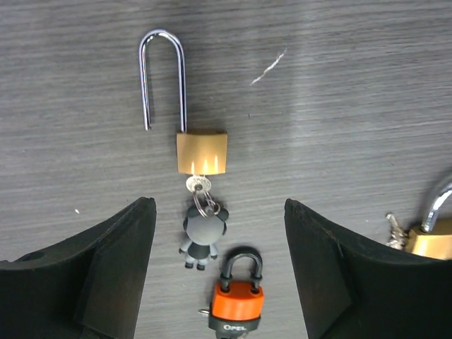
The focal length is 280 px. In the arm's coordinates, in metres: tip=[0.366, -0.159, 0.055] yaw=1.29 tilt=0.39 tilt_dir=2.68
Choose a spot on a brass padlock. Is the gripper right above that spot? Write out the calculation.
Brass padlock: pixel (429, 239)
Going straight down, the gripper lands at: (217, 178)
Error right in the picture ≈ 0.164 m
Error up in the picture ≈ -0.060 m
Picture right, in the arm's axes = (cos(yaw), sin(yaw)) = (cos(1.29), sin(1.29)) = (0.277, 0.961)
Picture up, in the arm's axes = (-sin(yaw), cos(yaw)) = (-0.961, 0.277)
Move = error right × picture right + error up × picture up = 0.164 × (0.277, 0.961) + (-0.060) × (-0.961, 0.277) = (0.103, 0.141) m
Goal = tip + move = (0.366, -0.159) + (0.103, 0.141) = (0.469, -0.018) m
Distance to move = √(0.103² + 0.141²) = 0.175 m
Lined up (within 0.02 m)? 0.175 ≥ 0.02, so no
